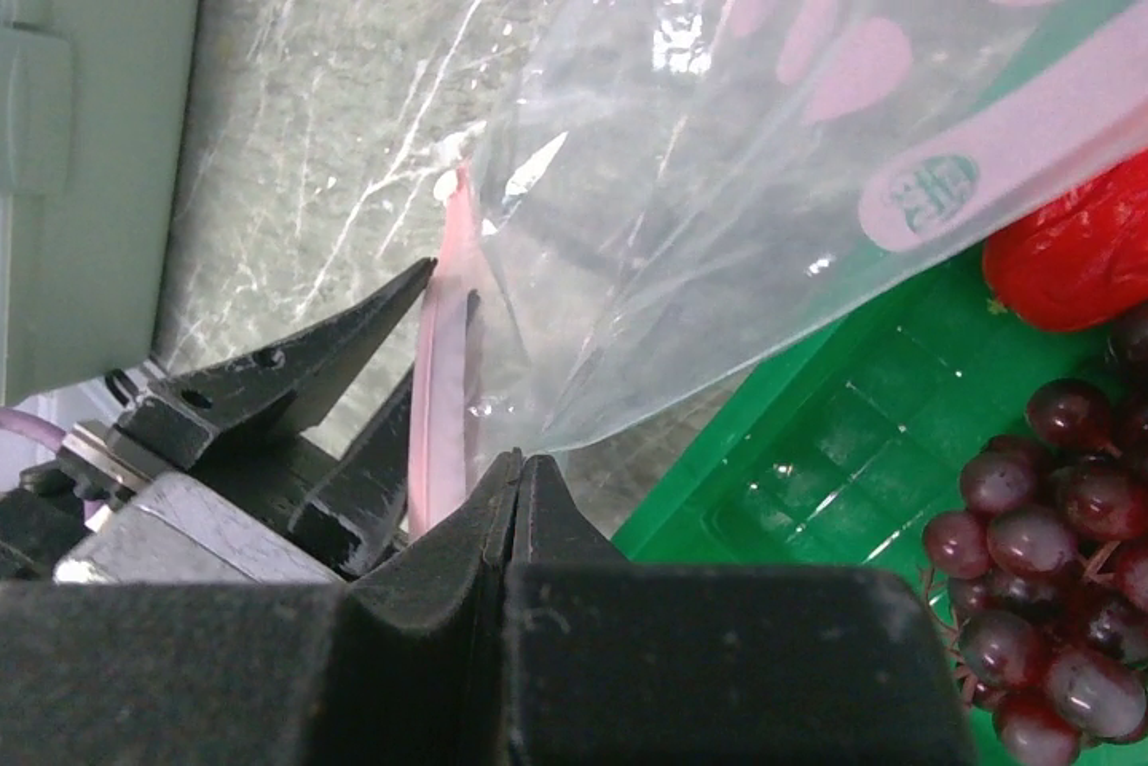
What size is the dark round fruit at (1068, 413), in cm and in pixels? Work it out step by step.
Physical size: about 2.0 cm
Endpoints: (1068, 379), (1068, 449)
Apparent size = 449 - 379 = 70 px
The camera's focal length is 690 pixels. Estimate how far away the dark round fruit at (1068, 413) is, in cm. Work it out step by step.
Depth = focal length * physical size / apparent size = 690 * 2.0 / 70 = 19.7 cm
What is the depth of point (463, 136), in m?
0.345
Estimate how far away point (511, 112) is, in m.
0.322
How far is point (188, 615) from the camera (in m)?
0.033
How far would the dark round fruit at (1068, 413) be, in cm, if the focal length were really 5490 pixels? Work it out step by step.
Depth = focal length * physical size / apparent size = 5490 * 2.0 / 70 = 156.9 cm
